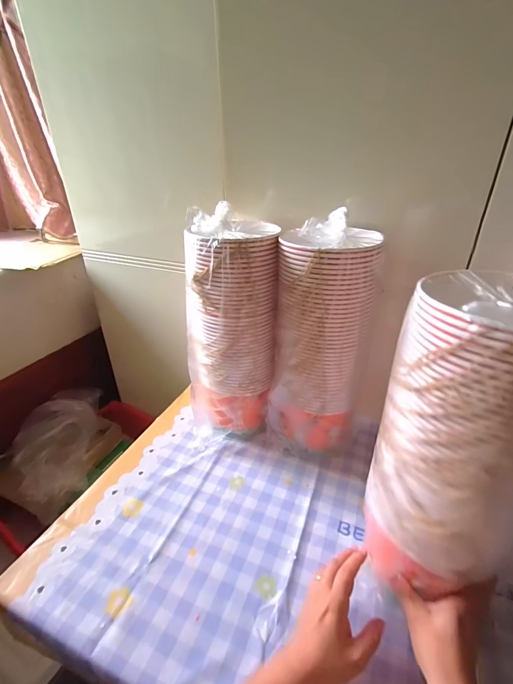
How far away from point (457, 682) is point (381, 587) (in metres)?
0.122

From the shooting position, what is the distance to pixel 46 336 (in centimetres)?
108.4

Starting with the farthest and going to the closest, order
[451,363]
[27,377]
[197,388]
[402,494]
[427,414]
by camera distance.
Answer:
1. [27,377]
2. [197,388]
3. [402,494]
4. [427,414]
5. [451,363]

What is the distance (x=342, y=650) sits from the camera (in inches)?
14.09

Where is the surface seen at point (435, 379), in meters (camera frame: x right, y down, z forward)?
(0.166, 0.034, 0.304)

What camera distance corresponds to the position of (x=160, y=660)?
0.408m

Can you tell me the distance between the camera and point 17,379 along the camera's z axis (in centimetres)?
90.1

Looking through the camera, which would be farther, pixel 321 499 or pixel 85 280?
pixel 85 280

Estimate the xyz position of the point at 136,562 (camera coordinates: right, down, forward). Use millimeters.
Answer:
(-185, 339, 506)

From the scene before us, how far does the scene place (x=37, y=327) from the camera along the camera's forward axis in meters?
1.041

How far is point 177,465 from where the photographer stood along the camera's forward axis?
26.50 inches

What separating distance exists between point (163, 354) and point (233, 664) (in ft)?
3.240

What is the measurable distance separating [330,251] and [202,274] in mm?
208

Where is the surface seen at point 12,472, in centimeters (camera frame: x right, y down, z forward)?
(-57.6, 30.8, 77.7)

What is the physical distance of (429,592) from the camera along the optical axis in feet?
1.327

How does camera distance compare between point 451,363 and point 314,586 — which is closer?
point 451,363

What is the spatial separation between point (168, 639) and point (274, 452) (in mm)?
348

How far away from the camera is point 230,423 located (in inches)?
27.82

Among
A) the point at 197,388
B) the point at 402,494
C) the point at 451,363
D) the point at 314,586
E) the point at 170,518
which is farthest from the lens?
the point at 197,388

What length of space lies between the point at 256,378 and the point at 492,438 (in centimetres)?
42.2

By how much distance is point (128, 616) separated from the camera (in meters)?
0.445

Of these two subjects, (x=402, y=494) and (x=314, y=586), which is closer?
(x=402, y=494)

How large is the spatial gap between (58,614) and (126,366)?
0.814 m
